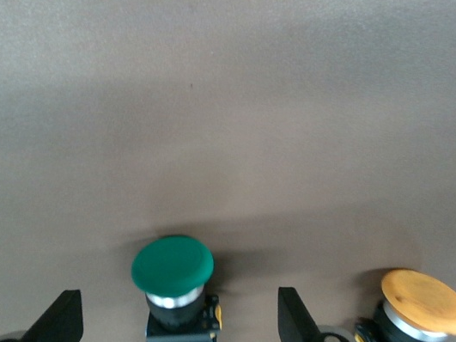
(1) If a visual-servo error is the green-capped button at column 173, row 271's pixel position minus the yellow-capped button at column 423, row 304's, does the x part of that error point right or left?
A: left
B: right
Solution: A
(2) If a hook dragged the yellow-capped button at column 423, row 304 horizontally until it lined up with the picture's centre, would it move left or right?
A: left
B: right
Solution: A
